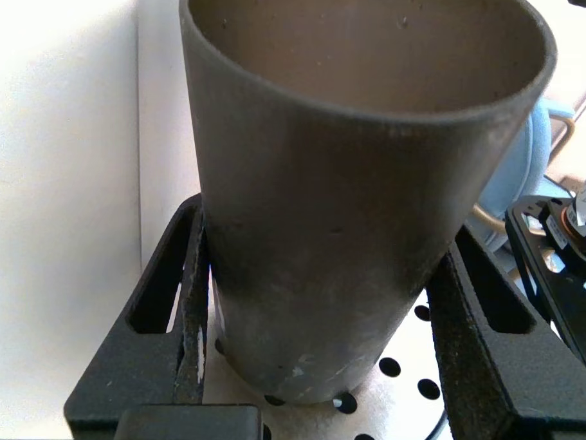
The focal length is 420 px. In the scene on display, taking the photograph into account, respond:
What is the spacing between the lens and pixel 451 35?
0.119 m

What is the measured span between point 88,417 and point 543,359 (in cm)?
9.8

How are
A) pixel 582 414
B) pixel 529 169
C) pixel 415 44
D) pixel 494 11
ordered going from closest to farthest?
1. pixel 582 414
2. pixel 494 11
3. pixel 415 44
4. pixel 529 169

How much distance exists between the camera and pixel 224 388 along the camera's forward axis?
166 mm

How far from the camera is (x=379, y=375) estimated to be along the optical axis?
0.152 meters

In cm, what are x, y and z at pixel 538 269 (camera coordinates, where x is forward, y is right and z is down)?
(37.1, 21.3, 4.3)

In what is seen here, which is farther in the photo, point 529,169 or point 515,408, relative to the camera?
point 529,169

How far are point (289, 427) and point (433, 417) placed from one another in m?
0.049

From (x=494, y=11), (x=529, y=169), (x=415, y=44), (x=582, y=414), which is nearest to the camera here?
(x=582, y=414)

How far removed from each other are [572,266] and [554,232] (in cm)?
3.6

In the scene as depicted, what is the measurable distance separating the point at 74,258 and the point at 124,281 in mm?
28

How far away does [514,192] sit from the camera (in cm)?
60.2

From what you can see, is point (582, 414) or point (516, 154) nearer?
point (582, 414)

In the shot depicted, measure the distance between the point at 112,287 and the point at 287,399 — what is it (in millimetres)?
70

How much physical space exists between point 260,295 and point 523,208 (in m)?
0.399

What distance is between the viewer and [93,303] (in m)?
0.127

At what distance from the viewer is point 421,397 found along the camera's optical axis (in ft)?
0.488

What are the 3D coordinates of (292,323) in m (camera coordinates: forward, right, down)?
(0.117, 0.000, 0.029)

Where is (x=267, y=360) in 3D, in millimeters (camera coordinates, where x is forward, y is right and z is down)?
(140, -8, 47)

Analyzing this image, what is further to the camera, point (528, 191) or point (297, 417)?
point (528, 191)

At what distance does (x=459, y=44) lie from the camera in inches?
4.63

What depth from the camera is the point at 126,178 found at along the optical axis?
10.8 cm

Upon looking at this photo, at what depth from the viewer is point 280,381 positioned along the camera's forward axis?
14.6cm
